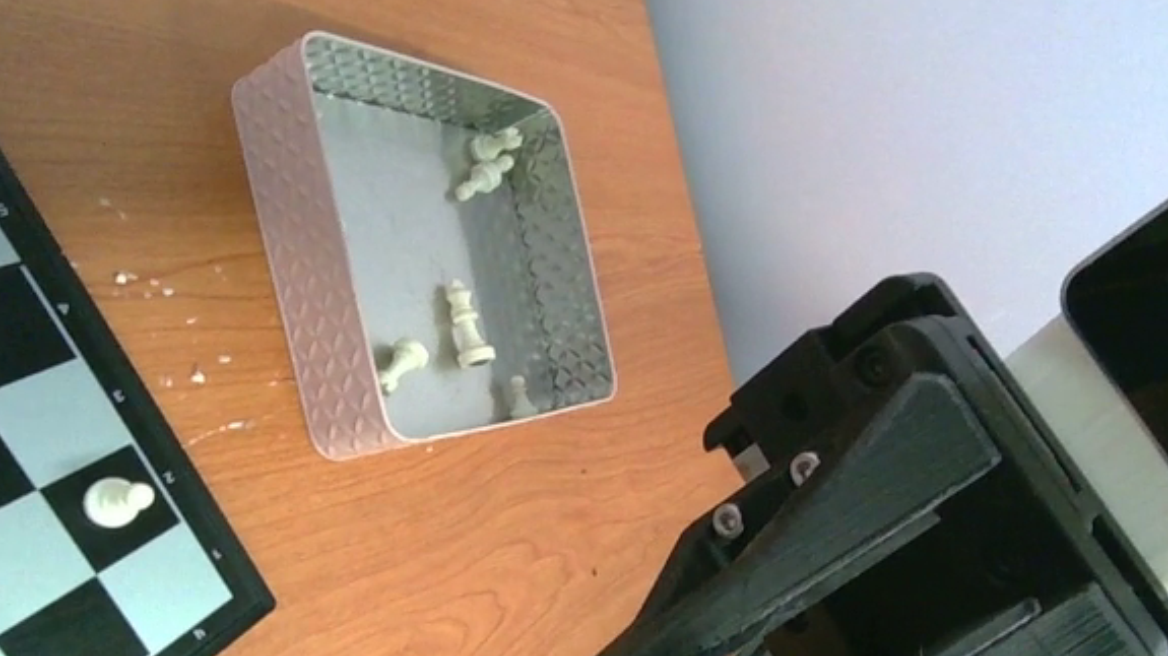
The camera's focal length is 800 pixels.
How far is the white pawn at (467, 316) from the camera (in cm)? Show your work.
True size: about 4.6 cm
Opposite edges: (460, 281), (478, 365)
Apparent size = sqrt((478 - 460)^2 + (365 - 281)^2) = 86 px
Depth = focal length * true size / apparent size = 800 * 4.6 / 86 = 42.8 cm
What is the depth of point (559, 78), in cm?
54.4
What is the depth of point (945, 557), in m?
0.140
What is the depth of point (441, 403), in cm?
40.3
